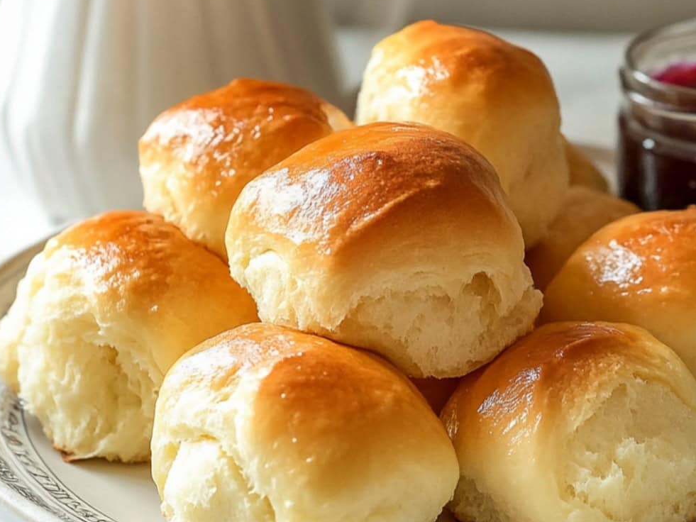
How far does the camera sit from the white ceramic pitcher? 75.7cm
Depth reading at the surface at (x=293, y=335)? 56.8cm
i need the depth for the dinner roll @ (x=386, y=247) 56.5cm
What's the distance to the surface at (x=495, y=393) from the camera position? 57.1cm
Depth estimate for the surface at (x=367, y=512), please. 54.6cm
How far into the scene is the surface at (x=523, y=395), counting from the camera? 56.4cm
